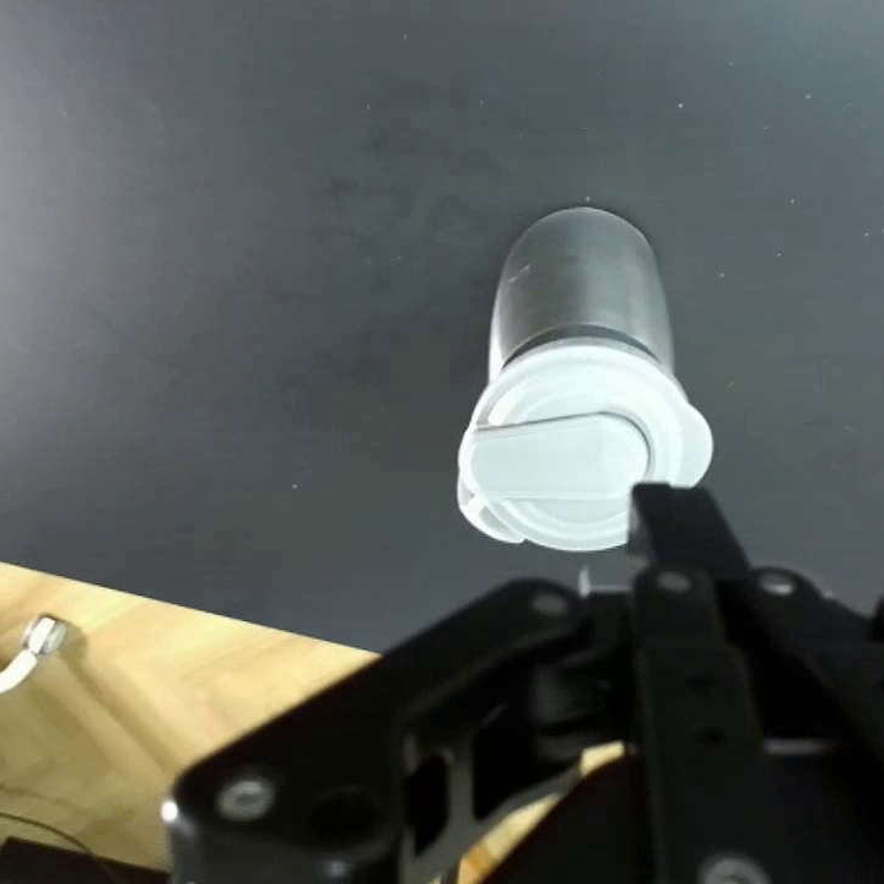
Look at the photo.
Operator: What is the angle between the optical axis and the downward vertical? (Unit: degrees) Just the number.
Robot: 27
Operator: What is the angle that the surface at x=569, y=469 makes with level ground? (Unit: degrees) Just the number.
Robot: 2
